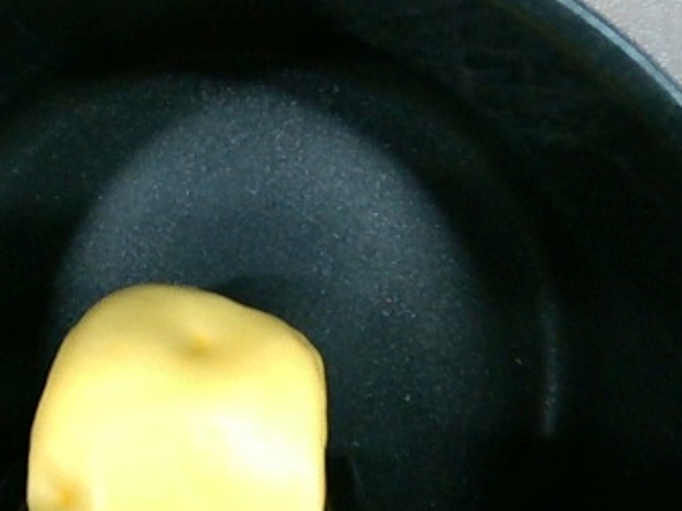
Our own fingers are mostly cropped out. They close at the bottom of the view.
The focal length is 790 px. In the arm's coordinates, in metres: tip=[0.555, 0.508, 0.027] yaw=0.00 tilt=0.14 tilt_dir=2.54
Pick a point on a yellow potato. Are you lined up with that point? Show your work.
Yellow potato: at (175, 499)
Spot straight below the gripper: (184, 495)
Offset right in the image: about 0.005 m
Offset up in the image: about 0.015 m
Image right, in the arm's axes = (cos(yaw), sin(yaw)) = (cos(0.00), sin(0.00)) = (1.000, 0.000)
Image up, in the arm's axes = (-sin(yaw), cos(yaw)) = (0.000, 1.000)
Move = offset right * image right + offset up * image up = 0.005 * (1.000, 0.000) + 0.015 * (0.000, 1.000) = (0.005, 0.015) m
Goal = tip + move = (0.555, 0.508) + (0.005, 0.015) = (0.560, 0.523) m
Length of the move = sqrt(0.005^2 + 0.015^2) = 0.016 m
Lined up (within 0.02 m)? 0.016 < 0.02, so yes
